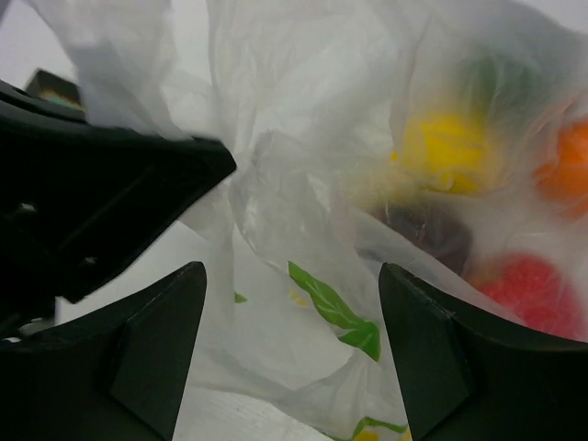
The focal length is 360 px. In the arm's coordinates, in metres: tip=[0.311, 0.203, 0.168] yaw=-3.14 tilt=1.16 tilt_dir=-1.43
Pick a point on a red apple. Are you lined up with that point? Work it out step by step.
Red apple: pixel (519, 280)
Where the gripper would land if lowered vertically: (352, 297)
Error right in the picture ≈ 0.118 m
Error up in the picture ≈ 0.007 m
Picture right, in the arm's axes = (cos(yaw), sin(yaw)) = (cos(-3.14), sin(-3.14)) = (-1.000, -0.002)
Picture up, in the arm's axes = (-sin(yaw), cos(yaw)) = (0.002, -1.000)
Move = error right · picture right + error up · picture up = 0.118 · (-1.000, -0.002) + 0.007 · (0.002, -1.000) = (-0.118, -0.007) m
Target = tip + move = (0.311, 0.203) + (-0.118, -0.007) = (0.193, 0.196) m
Length of the move = √((-0.118)² + (-0.007)²) = 0.118 m
Lined up (within 0.02 m)? 0.118 ≥ 0.02, so no
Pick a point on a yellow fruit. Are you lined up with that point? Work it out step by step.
Yellow fruit: pixel (447, 151)
Where the gripper would land if lowered vertically: (352, 297)
Error right in the picture ≈ 0.083 m
Error up in the picture ≈ 0.109 m
Picture right, in the arm's axes = (cos(yaw), sin(yaw)) = (cos(-3.14), sin(-3.14)) = (-1.000, -0.002)
Picture up, in the arm's axes = (-sin(yaw), cos(yaw)) = (0.002, -1.000)
Move = error right · picture right + error up · picture up = 0.083 · (-1.000, -0.002) + 0.109 · (0.002, -1.000) = (-0.083, -0.109) m
Target = tip + move = (0.311, 0.203) + (-0.083, -0.109) = (0.228, 0.094) m
Length of the move = √((-0.083)² + (-0.109)²) = 0.137 m
Lined up (within 0.02 m)? 0.137 ≥ 0.02, so no
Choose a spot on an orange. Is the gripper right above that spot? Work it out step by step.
Orange: pixel (562, 178)
Where the gripper would land if lowered vertically: (352, 297)
Error right in the picture ≈ 0.157 m
Error up in the picture ≈ 0.078 m
Picture right, in the arm's axes = (cos(yaw), sin(yaw)) = (cos(-3.14), sin(-3.14)) = (-1.000, -0.002)
Picture up, in the arm's axes = (-sin(yaw), cos(yaw)) = (0.002, -1.000)
Move = error right · picture right + error up · picture up = 0.157 · (-1.000, -0.002) + 0.078 · (0.002, -1.000) = (-0.157, -0.078) m
Target = tip + move = (0.311, 0.203) + (-0.157, -0.078) = (0.154, 0.125) m
Length of the move = √((-0.157)² + (-0.078)²) = 0.175 m
Lined up (within 0.02 m)? 0.175 ≥ 0.02, so no
